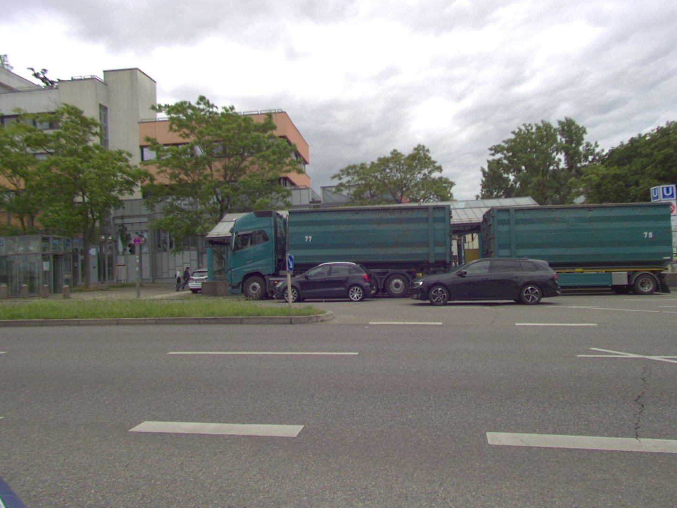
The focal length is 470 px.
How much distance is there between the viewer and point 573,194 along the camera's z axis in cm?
5583

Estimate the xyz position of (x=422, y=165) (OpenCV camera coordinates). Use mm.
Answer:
(6042, -6162, 33413)

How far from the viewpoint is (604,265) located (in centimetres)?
1927

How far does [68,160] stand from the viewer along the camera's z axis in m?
30.9

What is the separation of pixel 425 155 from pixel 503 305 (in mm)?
22589

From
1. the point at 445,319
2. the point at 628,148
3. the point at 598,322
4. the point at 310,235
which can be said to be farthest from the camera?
the point at 628,148

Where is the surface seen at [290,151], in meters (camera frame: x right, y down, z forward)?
(-3.66, -7.74, 36.55)

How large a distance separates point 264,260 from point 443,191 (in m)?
16.3

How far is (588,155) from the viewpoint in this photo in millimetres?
59991

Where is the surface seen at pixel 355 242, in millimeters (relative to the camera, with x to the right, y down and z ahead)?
(745, -486, 20207)

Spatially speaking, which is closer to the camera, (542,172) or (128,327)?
(128,327)

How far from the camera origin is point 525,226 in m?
19.2

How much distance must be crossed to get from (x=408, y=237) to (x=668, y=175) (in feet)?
148

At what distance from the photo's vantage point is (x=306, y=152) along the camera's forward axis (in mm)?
56160

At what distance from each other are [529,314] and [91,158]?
104 ft

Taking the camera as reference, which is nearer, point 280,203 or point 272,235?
point 272,235

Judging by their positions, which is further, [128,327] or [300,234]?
[300,234]

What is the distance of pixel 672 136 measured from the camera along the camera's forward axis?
49.5m

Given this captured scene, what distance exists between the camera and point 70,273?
30772 mm

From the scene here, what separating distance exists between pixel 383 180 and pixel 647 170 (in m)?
34.0

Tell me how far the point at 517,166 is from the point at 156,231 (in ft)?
172

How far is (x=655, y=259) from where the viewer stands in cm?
1835

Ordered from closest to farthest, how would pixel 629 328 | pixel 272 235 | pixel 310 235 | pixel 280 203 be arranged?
pixel 629 328
pixel 310 235
pixel 272 235
pixel 280 203
